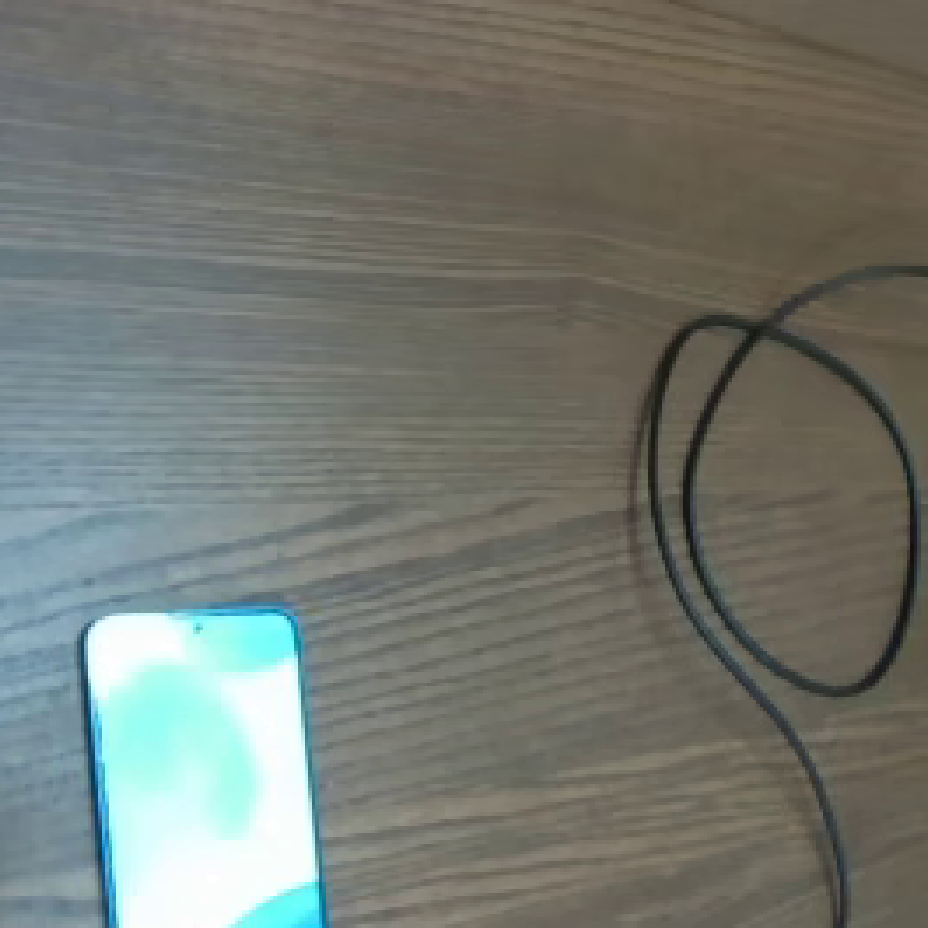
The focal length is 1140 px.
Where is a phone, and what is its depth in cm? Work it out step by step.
Location: (218, 922)
Opposite edges: (101, 854), (318, 834)
Span in the image = sqrt((318 - 101)^2 + (854 - 834)^2) = 218 px
Physical span ≈ 7.4 cm
Distance = focal length * physical span / span in the image = 1140 * 7.4 / 218 = 38.7 cm
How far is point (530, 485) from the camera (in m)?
0.499
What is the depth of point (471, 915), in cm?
46.2
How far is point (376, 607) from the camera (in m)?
0.450
